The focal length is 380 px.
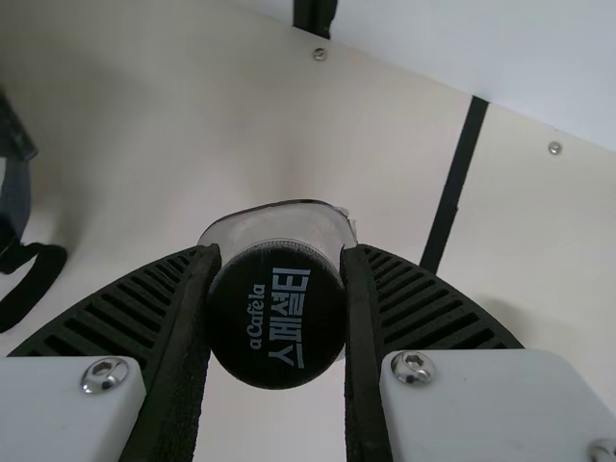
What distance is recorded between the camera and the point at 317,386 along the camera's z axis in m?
0.34

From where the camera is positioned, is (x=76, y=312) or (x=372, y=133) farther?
(x=372, y=133)

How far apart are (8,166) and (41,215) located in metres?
0.14

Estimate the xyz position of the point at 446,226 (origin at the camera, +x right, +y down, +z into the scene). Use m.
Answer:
(0.133, -0.004, 0.367)

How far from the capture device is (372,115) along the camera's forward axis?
1.223 ft

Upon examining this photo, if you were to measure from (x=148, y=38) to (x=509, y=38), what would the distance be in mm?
324

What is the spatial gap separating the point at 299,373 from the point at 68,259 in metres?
0.32

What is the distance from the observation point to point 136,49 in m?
0.36

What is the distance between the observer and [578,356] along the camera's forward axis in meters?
0.36

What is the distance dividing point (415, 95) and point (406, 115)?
0.92 inches

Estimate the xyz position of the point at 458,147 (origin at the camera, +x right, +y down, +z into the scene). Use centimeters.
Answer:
(14.9, -8.2, 37.5)

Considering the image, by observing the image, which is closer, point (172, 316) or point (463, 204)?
point (172, 316)

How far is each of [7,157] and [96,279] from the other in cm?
15.1

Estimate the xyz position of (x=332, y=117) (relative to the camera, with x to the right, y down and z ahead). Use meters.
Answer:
(0.023, -0.110, 0.370)

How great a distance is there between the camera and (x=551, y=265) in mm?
370

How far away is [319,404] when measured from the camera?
34.3 centimetres

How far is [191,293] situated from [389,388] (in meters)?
0.06

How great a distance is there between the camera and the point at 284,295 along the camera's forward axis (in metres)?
0.10

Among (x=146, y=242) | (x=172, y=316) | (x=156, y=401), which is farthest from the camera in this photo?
(x=146, y=242)

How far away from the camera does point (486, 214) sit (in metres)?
0.37

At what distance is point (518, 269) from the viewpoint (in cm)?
36.8

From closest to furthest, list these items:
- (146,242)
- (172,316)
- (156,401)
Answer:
(156,401) < (172,316) < (146,242)

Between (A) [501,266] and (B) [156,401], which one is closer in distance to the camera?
(B) [156,401]
